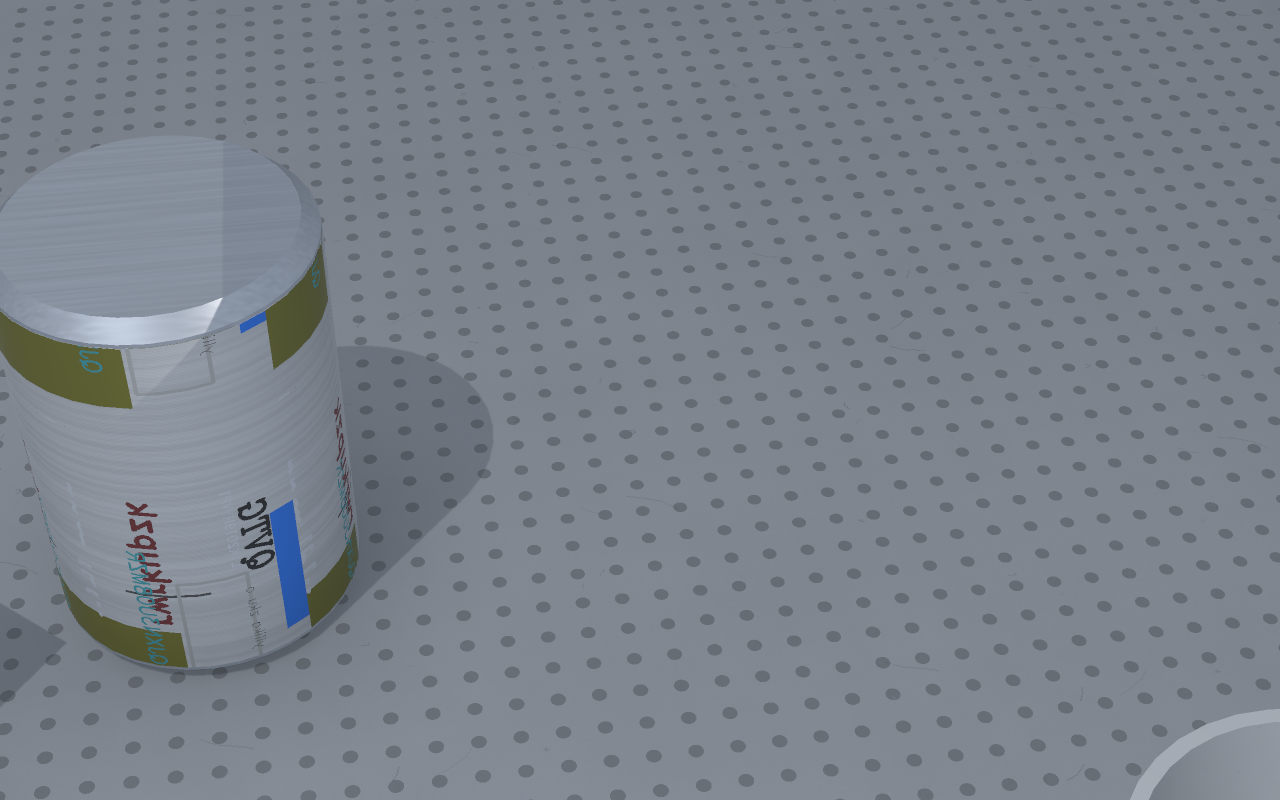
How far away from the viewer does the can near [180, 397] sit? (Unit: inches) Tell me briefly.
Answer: The can near [180, 397] sits about 16.4in away.
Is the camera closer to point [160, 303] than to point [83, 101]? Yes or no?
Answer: yes
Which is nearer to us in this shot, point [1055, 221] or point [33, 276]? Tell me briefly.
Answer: Point [33, 276] is closest.
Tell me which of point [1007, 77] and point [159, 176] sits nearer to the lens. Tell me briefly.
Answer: point [159, 176]
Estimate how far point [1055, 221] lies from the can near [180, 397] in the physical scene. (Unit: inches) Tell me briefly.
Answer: Just about 12.2in.
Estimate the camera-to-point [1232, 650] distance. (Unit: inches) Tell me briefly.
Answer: That's 19.2in.
